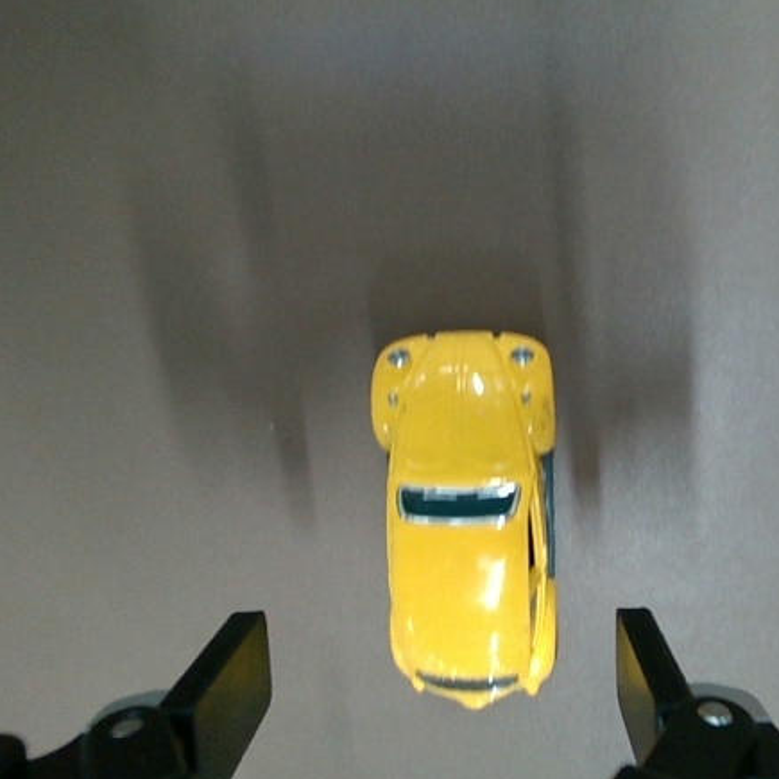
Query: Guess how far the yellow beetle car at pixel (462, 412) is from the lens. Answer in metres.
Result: 0.160 metres or so.
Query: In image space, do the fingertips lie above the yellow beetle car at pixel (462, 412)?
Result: No.
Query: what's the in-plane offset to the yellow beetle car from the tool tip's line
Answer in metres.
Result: 0.005 metres to the right and 0.051 metres up.
